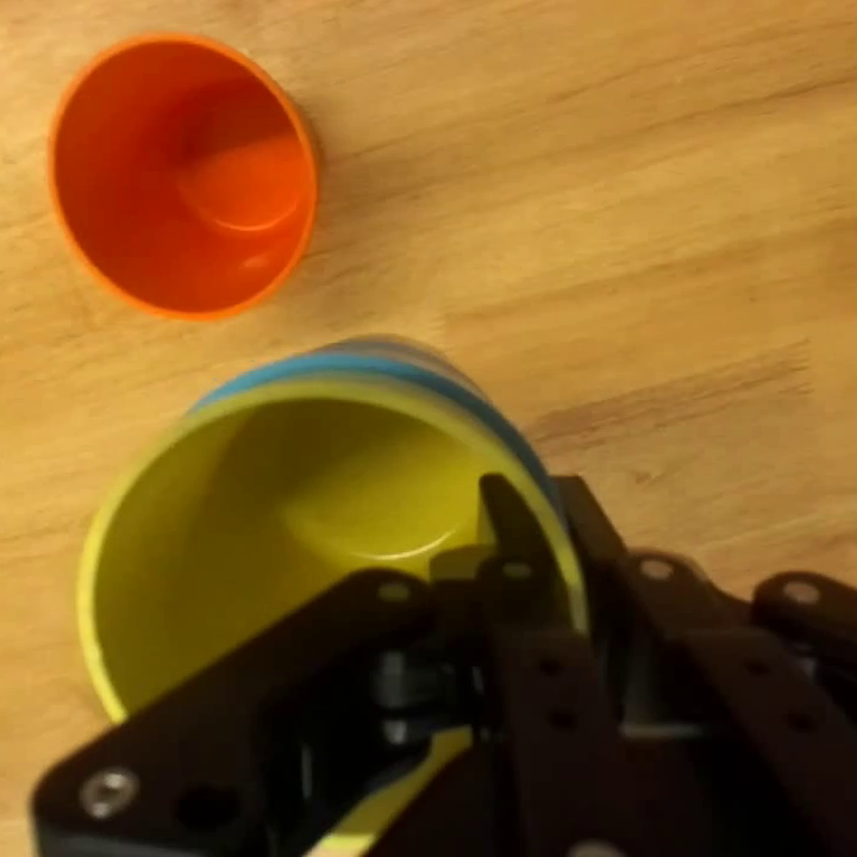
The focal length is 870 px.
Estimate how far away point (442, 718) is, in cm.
12.4
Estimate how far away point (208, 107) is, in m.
0.317
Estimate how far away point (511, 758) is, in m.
0.082
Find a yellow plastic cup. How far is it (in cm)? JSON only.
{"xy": [307, 483], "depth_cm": 22.1}
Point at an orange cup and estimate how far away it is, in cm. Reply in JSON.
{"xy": [181, 144], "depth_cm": 32.2}
